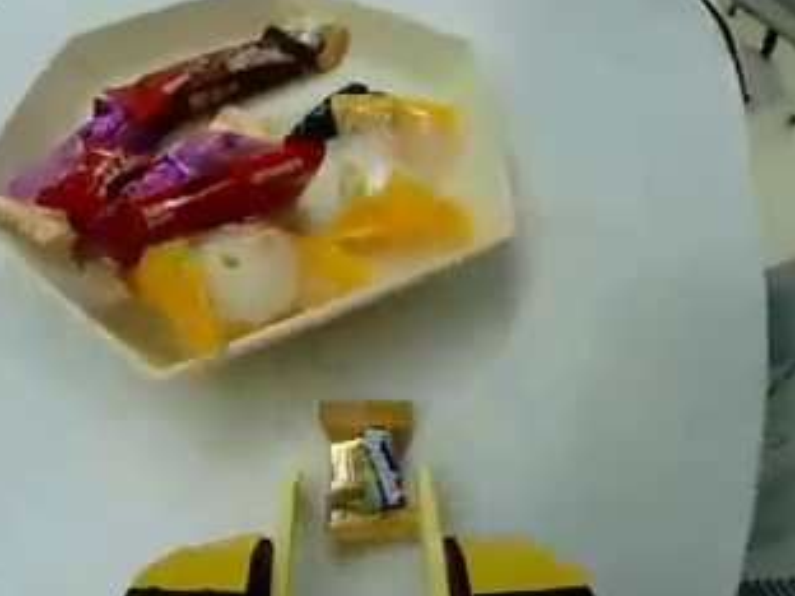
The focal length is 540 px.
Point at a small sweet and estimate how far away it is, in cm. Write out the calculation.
Position in the image: (370, 431)
Edge pixels: (332, 472), (403, 469)
Apparent size = √((403 - 332)² + (472 - 469)²) = 71 px
Physical size ≈ 1.9 cm
Depth = focal length × physical size / apparent size = 540 × 1.9 / 71 = 14.5 cm
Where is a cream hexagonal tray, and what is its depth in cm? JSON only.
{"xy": [403, 57], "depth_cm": 23.8}
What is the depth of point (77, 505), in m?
0.14
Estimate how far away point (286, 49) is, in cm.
23.4
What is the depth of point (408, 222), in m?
0.18
